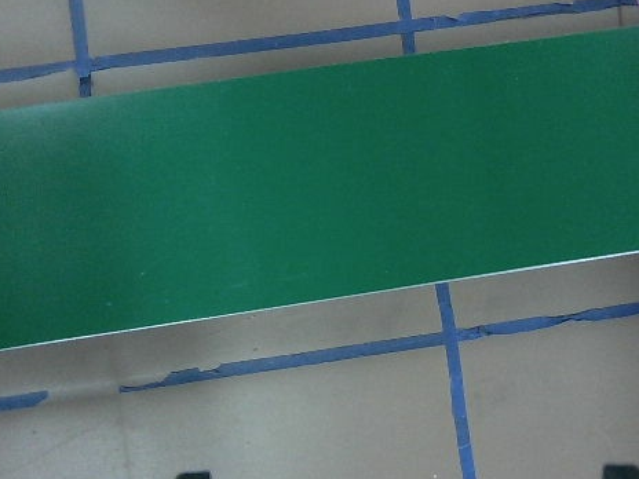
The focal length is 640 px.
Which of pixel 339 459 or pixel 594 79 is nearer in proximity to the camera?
pixel 594 79

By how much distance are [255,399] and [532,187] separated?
0.254 meters

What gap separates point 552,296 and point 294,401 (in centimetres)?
21.5

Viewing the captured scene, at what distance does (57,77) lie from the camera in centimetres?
48.7

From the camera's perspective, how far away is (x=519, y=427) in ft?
1.592

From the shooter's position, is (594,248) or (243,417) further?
(243,417)

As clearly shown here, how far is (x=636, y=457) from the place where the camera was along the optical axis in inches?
19.12

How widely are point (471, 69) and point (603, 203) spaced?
124 mm

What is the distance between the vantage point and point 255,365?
0.485 meters

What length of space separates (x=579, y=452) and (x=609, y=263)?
0.149 meters

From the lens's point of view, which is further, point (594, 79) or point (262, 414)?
point (262, 414)

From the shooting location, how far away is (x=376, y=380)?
0.485 m

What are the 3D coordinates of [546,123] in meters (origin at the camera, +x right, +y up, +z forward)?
(0.149, 0.077, 0.417)

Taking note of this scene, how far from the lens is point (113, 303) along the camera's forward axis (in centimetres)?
41.2

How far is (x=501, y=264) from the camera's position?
0.413 meters

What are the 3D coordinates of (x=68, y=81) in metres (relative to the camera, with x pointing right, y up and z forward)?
(-0.185, 0.117, 0.487)

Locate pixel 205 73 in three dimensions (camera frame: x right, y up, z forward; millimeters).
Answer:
(-85, 124, 487)

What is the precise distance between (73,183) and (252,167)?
0.370ft

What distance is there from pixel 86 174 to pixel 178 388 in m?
0.173

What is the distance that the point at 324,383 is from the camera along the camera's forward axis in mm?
485

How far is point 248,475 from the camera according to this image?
1.588ft
